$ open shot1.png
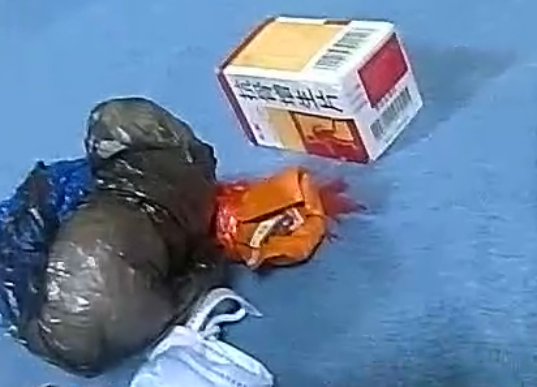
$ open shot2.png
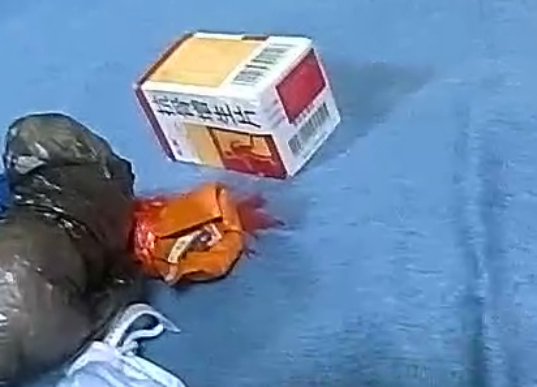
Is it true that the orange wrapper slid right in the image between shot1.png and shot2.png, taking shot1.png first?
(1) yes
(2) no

(2) no

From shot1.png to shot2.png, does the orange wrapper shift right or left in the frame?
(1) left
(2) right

(1) left

